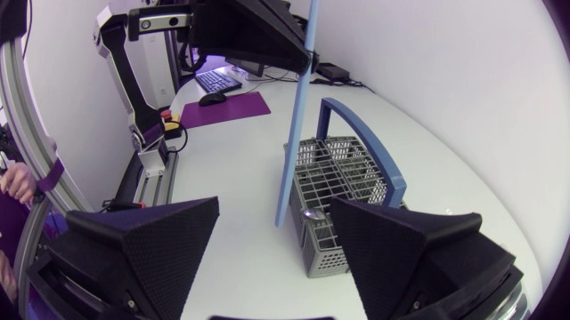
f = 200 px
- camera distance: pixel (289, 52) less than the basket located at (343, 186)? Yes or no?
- yes
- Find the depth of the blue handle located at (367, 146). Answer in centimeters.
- 20.2 centimeters
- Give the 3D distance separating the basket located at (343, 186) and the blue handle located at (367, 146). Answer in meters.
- 0.093 meters
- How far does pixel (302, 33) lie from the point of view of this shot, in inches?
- 4.1 inches
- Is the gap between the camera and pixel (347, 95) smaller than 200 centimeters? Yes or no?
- yes
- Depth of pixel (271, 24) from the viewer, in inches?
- 3.6 inches
